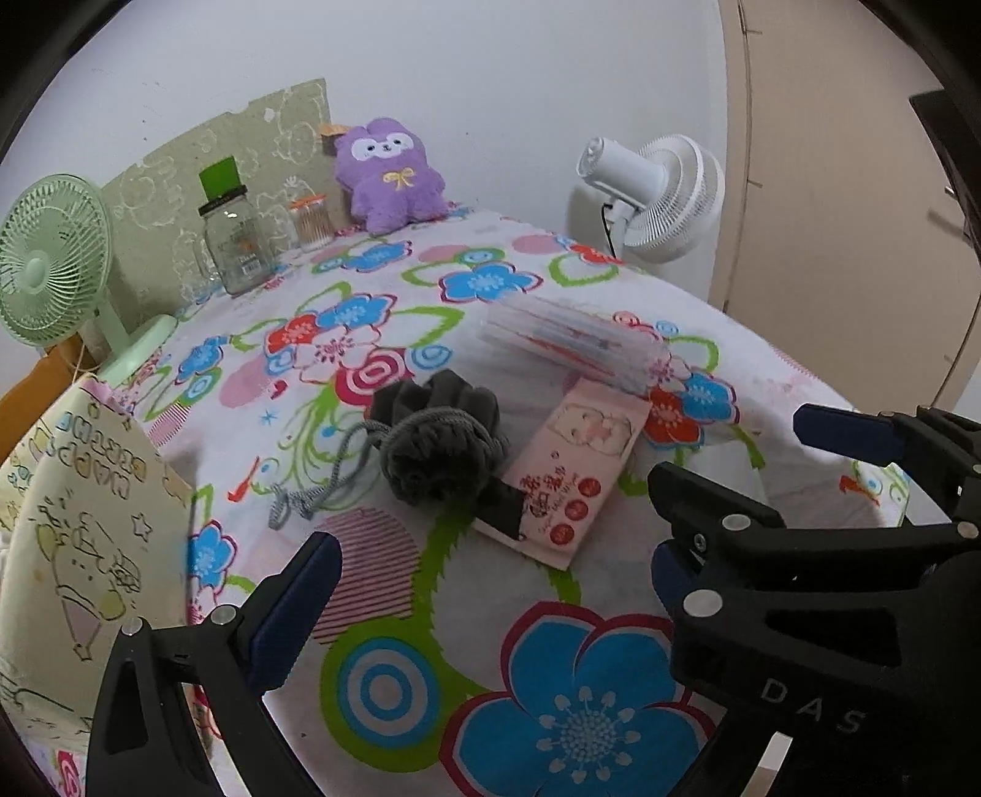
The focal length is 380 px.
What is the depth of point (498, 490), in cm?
14.4
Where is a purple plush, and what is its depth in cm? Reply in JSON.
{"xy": [389, 175], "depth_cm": 41.0}
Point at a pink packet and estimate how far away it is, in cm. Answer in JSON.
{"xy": [576, 466], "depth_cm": 14.5}
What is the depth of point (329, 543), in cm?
10.3
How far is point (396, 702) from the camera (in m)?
0.10
